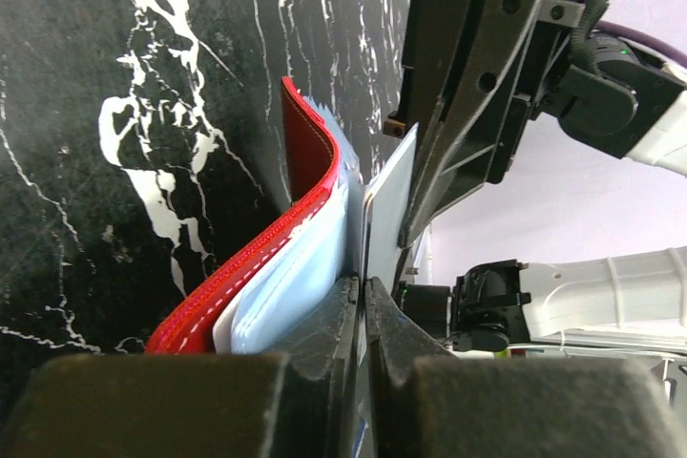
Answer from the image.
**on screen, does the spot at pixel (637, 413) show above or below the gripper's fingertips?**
Below.

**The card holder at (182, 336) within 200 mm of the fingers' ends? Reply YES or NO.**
YES.

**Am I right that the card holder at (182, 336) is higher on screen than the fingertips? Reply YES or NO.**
NO.

